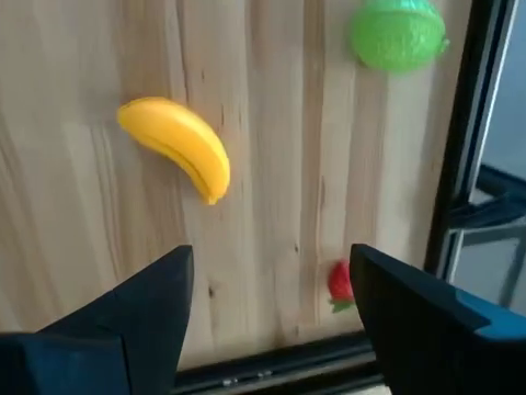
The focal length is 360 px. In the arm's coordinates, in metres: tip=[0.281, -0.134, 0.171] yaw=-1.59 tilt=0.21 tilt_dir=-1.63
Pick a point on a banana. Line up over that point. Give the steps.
Banana: pixel (178, 145)
Going straight down, the gripper lands at: (207, 147)
Gap right in the image ≈ -0.021 m
Gap up in the image ≈ 0.002 m
Image right, in the arm's axes = (cos(yaw), sin(yaw)) = (cos(-1.59), sin(-1.59)) = (-0.019, -1.000)
Image up, in the arm's axes = (-sin(yaw), cos(yaw)) = (1.000, -0.019)
Move = gap right × image right + gap up × image up = -0.021 × (-0.019, -1.000) + 0.002 × (1.000, -0.019) = (0.002, 0.021) m
Target = tip + move = (0.281, -0.134) + (0.002, 0.021) = (0.283, -0.113) m
Distance to move = √(0.002² + 0.021²) = 0.021 m
Lined up already (within 0.02 m)? 0.021 ≥ 0.02, so no
